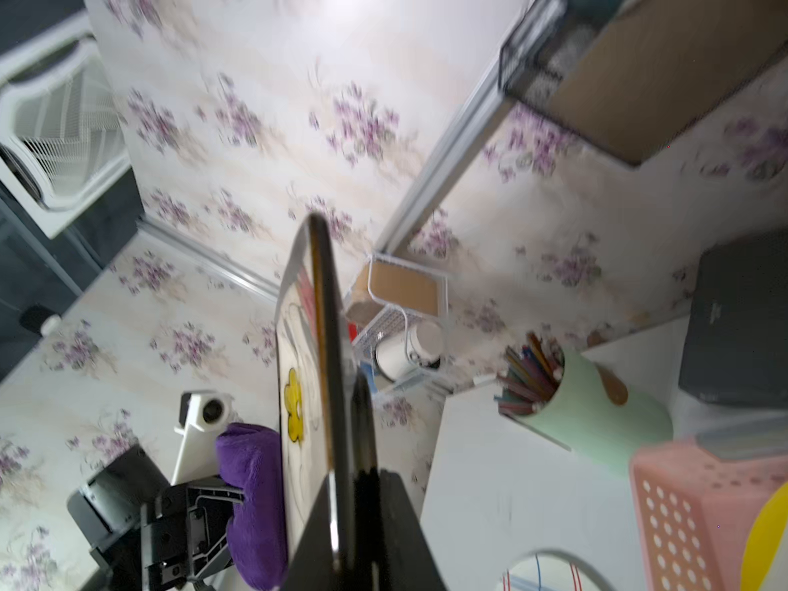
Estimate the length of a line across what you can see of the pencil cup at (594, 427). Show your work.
True size ≈ 9.4 cm
Edge pixels: (580, 453), (621, 383)
Size in pixels = √((621 − 580)² + (453 − 383)²) = 81 px
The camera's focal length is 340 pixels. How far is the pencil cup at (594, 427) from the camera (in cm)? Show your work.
Depth = focal length × true size / size in pixels = 340 × 9.4 / 81 = 39.5 cm
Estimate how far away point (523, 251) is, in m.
0.545
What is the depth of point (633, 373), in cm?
48.0
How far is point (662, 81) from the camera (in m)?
0.262
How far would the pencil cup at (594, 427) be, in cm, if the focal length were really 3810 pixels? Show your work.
Depth = focal length × true size / size in pixels = 3810 × 9.4 / 81 = 442.1 cm
